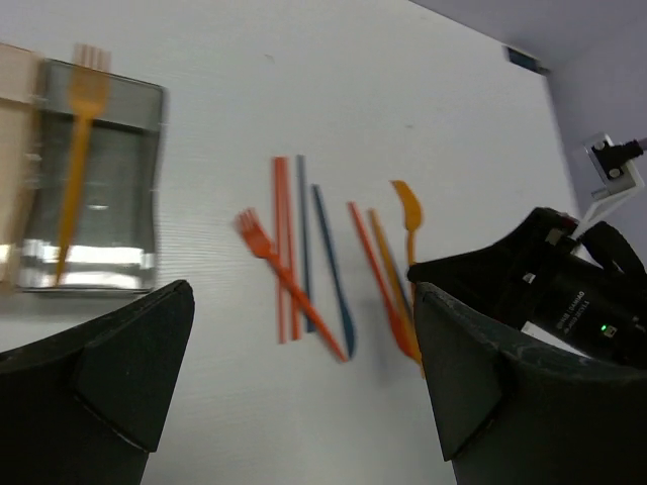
In the left-right direction, how far is the thin orange utensil at 248,224 from the fingers?
61 mm left.
gripper pushed 400 mm where it points... still short of the thin orange utensil at 248,224? Reply YES or NO.
NO.
